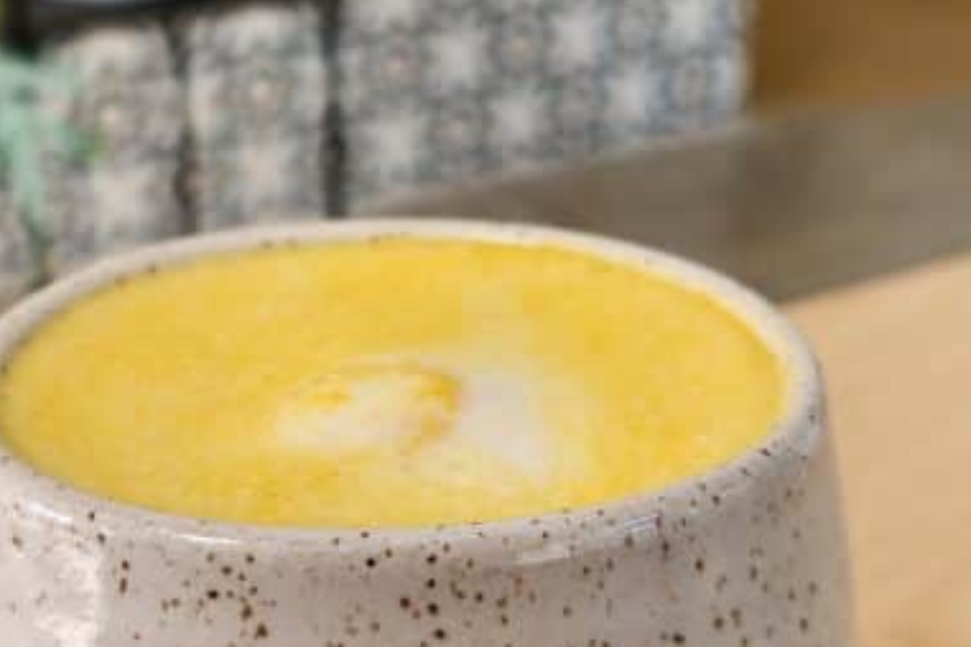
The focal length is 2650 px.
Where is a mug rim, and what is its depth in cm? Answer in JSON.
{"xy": [386, 536], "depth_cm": 24.9}
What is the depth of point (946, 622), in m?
0.347
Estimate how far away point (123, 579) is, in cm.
25.2
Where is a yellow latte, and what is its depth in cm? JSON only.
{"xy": [391, 385], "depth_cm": 26.9}
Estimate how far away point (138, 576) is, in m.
0.251
